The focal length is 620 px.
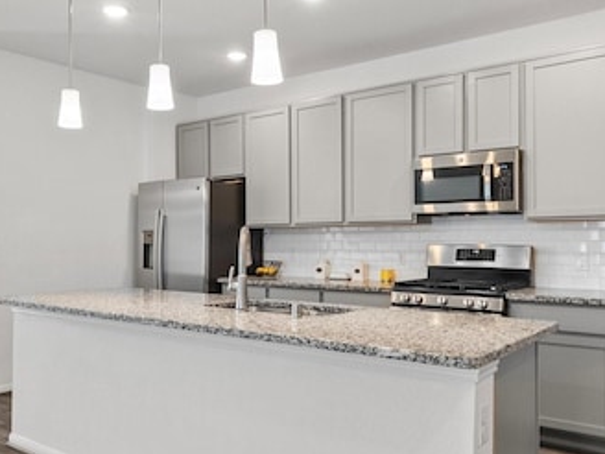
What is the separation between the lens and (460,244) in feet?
14.7

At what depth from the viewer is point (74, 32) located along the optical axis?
4.24 meters

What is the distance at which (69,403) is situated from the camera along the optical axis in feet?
10.2

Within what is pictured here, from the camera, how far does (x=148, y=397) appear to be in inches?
107

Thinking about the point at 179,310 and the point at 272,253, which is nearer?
the point at 179,310

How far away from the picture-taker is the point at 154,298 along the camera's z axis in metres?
3.21

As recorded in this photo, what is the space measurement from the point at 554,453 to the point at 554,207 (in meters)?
1.45

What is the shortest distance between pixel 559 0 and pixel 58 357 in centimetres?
351

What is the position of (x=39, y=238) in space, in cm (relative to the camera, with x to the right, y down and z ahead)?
(-210, 10, 484)

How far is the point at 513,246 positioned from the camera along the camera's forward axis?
14.0 feet

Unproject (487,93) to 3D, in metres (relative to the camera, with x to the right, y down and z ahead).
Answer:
(1.20, -0.86, 4.14)

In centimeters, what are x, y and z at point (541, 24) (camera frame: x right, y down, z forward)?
(155, -131, 419)

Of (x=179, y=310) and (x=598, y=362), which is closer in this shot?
(x=179, y=310)

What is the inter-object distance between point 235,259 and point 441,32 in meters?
2.37

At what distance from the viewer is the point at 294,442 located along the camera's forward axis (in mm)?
2199

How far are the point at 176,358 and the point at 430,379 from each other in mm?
1169

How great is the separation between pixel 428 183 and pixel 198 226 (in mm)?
1868

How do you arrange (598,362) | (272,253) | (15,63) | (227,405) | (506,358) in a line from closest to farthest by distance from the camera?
(506,358), (227,405), (598,362), (15,63), (272,253)

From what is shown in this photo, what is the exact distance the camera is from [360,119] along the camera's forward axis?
186 inches

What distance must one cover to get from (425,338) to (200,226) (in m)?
3.29

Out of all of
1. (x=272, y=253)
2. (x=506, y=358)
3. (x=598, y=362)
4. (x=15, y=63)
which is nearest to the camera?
(x=506, y=358)

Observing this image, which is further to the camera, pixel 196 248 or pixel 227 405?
pixel 196 248

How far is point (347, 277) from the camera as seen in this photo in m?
5.06
